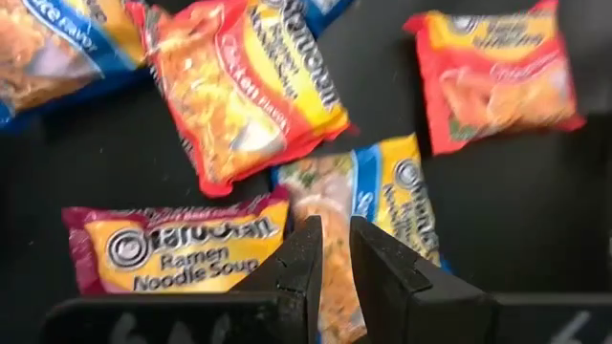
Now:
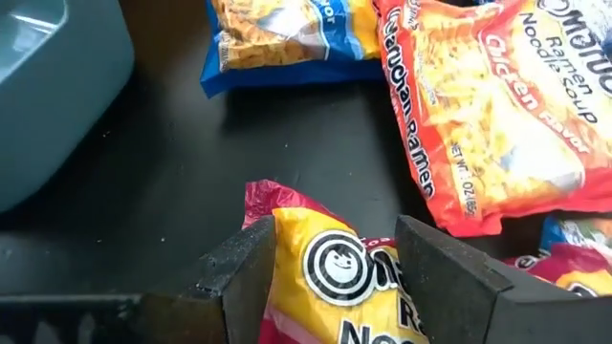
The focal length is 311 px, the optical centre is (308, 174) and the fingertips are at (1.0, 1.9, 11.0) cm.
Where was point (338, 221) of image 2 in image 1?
[124, 220]
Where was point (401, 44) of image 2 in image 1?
[155, 63]
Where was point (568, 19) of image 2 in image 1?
[285, 6]
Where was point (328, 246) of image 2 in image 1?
[119, 240]
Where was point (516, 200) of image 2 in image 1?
[241, 168]
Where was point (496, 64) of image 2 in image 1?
[229, 63]
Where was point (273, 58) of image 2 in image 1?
[54, 93]
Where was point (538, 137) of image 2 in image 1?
[256, 120]
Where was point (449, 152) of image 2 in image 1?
[200, 146]
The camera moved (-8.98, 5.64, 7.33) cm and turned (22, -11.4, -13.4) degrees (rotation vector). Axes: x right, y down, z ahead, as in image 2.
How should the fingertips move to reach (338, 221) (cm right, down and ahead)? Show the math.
In image 1: (124, 220)
Lens distortion: small
Without the rotation = (124, 220) rotated by (-22, 11.4, 13.4) degrees = (166, 303)
Shift in x = 166 − 338 = -172 px
Pixels from centre = 166 − 308 = -142 px
Depth = (focal length × move right − pixels from centre × move ahead) ÷ shift = (311 × (-8.98) − (-142) × 7.33) ÷ (-172) = (-2792.78 − (-1040.86)) ÷ (-172) = -1751.92 ÷ (-172) = 10.2 cm
Right of the camera = (x − centre x) × depth ÷ focal length = (338 − 308) × 10.2 ÷ 311 = 1.0 cm
Down from the camera = (y − centre y) × depth ÷ focal length = (221 − 174) × 10.2 ÷ 311 = 1.5 cm
Offset = (right, down, depth) − fingertips = (1.0, 1.5, 10.2) − (1.0, 1.9, 11.0) = (0.0, -0.4, -0.8) cm
Between the fingers? yes
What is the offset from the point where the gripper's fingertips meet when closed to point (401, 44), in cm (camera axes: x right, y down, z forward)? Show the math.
In image 1: (155, 63)
Lens distortion: small
Without the rotation = (155, 63) rotated by (-22, 11.4, 13.4) degrees = (246, 168)
Shift in x = 246 − 401 = -155 px
Pixels from centre = 246 − 308 = -62 px
Depth = (focal length × move right − pixels from centre × move ahead) ÷ shift = (311 × (-8.98) − (-62) × 7.33) ÷ (-155) = (-2792.78 − (-454.46)) ÷ (-155) = -2338.32 ÷ (-155) = 15.1 cm
Right of the camera = (x − centre x) × depth ÷ focal length = (401 − 308) × 15.1 ÷ 311 = 4.5 cm
Down from the camera = (y − centre y) × depth ÷ focal length = (44 − 174) × 15.1 ÷ 311 = -6.3 cm
Offset = (right, down, depth) − fingertips = (4.5, -6.3, 15.1) − (1.0, 1.9, 11.0) = (3.5, -8.2, 4.1) cm
Between the fingers? no
